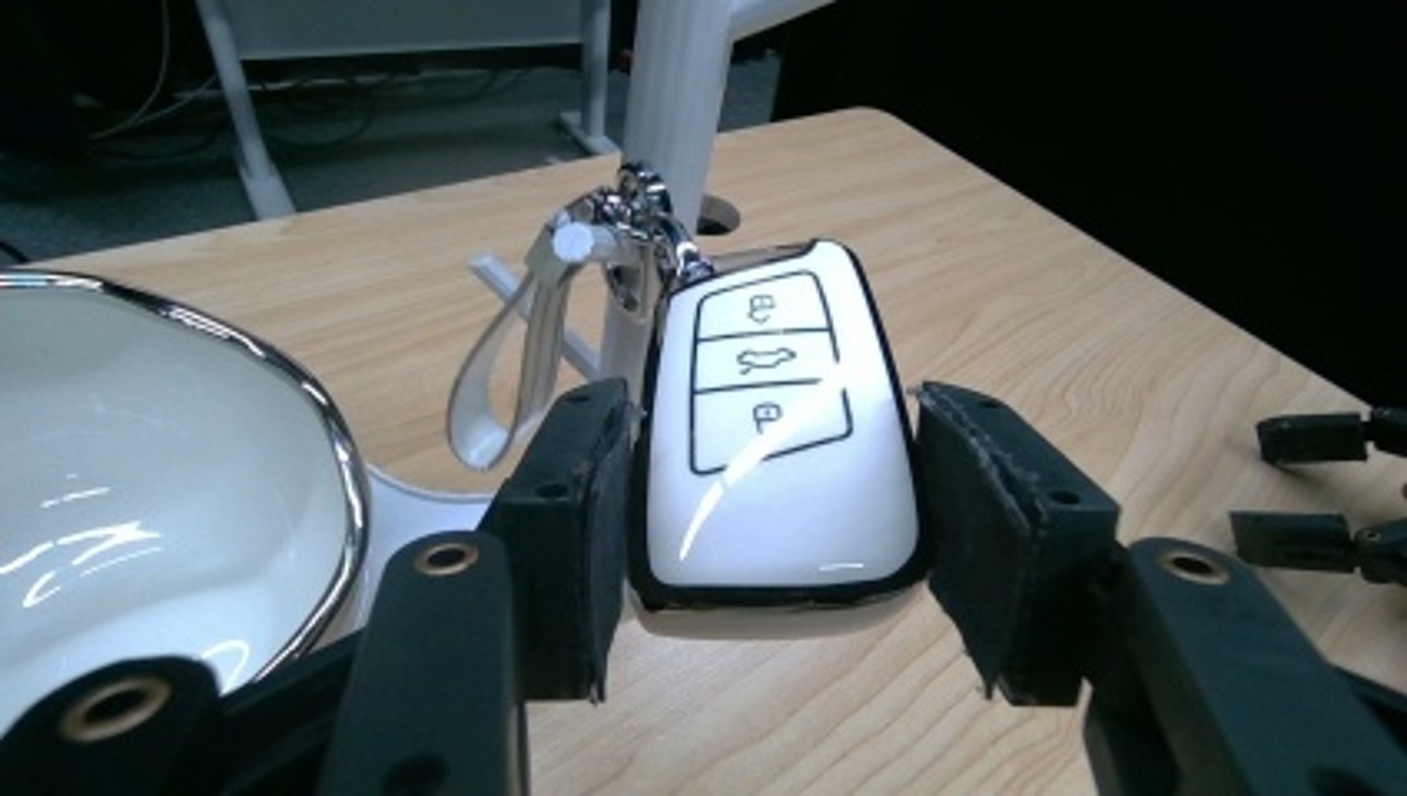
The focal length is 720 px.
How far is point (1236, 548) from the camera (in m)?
0.314
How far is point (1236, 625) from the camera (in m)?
0.057
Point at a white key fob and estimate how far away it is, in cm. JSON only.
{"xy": [778, 538], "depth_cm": 8.8}
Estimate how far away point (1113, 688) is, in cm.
6.7
